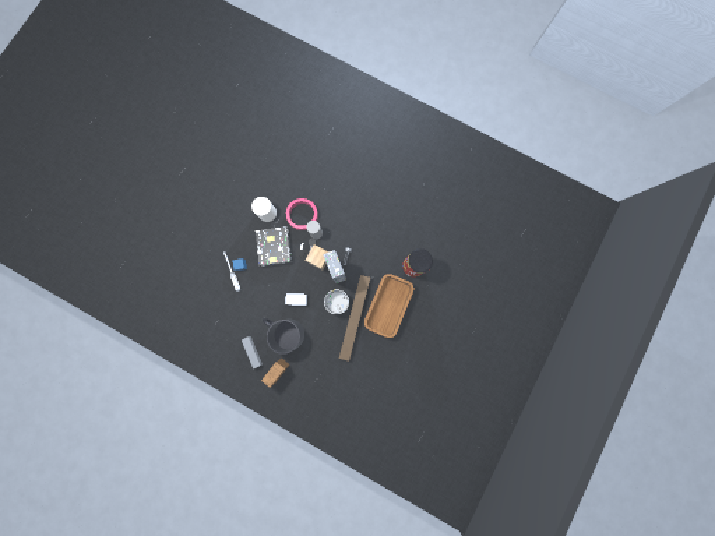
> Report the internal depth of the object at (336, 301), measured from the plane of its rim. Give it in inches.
About 1.8 inches.
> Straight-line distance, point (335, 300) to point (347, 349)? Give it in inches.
About 5.7 inches.
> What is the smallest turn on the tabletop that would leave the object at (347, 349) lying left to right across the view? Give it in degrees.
About 75°.
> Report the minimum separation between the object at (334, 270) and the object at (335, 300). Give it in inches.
About 0.8 inches.
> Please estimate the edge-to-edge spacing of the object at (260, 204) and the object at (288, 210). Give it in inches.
About 1.3 inches.
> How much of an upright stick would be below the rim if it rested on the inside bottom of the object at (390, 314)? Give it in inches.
About 1.2 inches.
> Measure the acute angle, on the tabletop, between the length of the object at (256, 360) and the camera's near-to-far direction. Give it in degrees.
About 27°.
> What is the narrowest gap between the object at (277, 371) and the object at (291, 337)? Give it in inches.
About 1.0 inches.
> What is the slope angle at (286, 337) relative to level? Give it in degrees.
About 0°.
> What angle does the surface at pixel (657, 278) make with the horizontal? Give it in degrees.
About 90°.
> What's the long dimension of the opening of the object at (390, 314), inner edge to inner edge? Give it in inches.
About 6.3 inches.
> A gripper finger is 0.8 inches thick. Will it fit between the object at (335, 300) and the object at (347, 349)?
Nope.
